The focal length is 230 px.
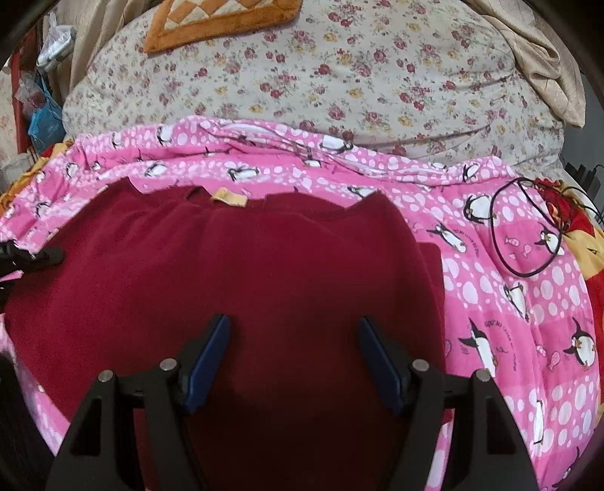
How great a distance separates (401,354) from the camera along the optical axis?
7.8 cm

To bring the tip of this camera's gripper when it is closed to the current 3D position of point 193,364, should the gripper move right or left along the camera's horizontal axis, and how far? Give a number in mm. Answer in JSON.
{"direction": "left", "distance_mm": 37}

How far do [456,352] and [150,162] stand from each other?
1.733 feet

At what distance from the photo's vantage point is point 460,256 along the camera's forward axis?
0.619 feet

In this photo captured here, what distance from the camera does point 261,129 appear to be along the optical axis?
0.319 m

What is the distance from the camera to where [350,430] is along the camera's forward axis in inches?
3.08

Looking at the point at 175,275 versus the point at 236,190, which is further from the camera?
the point at 236,190

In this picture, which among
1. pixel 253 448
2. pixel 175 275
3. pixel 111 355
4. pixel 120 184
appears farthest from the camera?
pixel 120 184

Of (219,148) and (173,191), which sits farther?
(219,148)

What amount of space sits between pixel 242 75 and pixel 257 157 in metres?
0.197

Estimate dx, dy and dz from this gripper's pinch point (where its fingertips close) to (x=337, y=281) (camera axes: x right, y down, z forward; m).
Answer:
(0.025, -0.023, 0.002)

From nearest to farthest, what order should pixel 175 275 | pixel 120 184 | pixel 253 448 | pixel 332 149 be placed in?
pixel 253 448 < pixel 175 275 < pixel 120 184 < pixel 332 149

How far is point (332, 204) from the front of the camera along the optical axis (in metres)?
0.213

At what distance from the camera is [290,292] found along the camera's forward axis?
12.8 cm

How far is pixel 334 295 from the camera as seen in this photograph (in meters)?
0.125

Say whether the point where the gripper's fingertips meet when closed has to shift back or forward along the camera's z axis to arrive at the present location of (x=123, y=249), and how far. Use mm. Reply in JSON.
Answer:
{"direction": "forward", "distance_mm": 23}

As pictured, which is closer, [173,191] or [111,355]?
[111,355]

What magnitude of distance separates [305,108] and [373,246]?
0.304 m

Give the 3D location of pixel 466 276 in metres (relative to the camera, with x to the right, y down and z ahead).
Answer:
(0.163, 0.017, 0.170)

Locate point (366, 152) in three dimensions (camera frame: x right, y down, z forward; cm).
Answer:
(11.6, -16.5, 32.0)

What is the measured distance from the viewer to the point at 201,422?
0.079 metres

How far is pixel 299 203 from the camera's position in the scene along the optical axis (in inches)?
8.54

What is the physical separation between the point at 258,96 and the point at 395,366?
1.421 ft

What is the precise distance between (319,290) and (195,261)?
0.081 meters

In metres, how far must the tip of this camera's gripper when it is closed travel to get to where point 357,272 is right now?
0.047

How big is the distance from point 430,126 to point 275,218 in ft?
1.101

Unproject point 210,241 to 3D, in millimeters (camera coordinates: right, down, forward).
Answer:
(-58, -12, 156)
